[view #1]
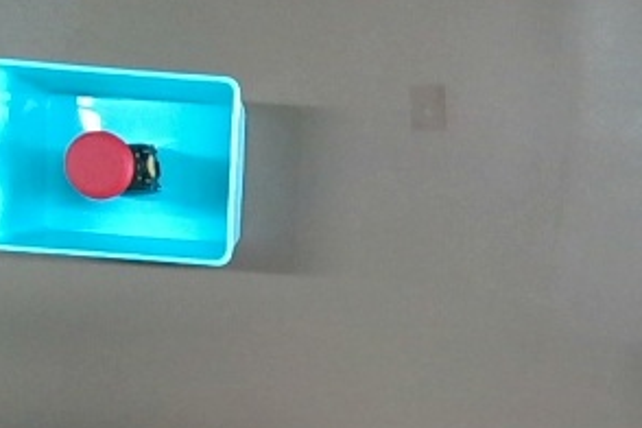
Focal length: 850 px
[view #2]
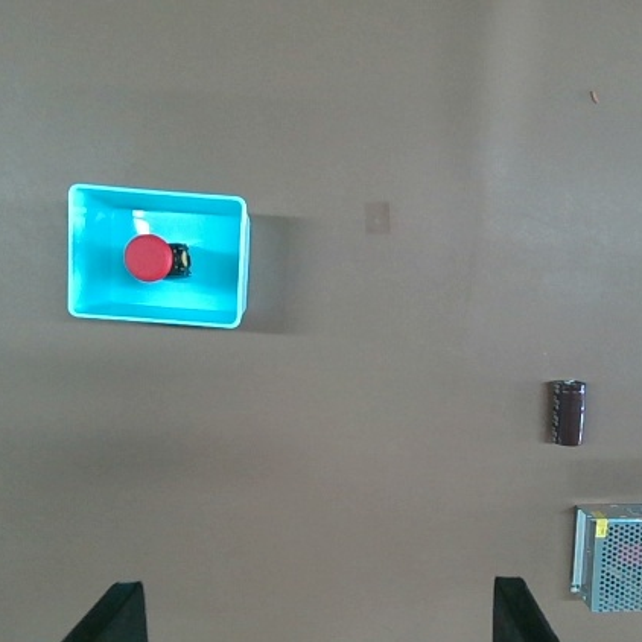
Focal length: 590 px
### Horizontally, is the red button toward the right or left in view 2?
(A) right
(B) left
(B)

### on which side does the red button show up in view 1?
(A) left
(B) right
(A)

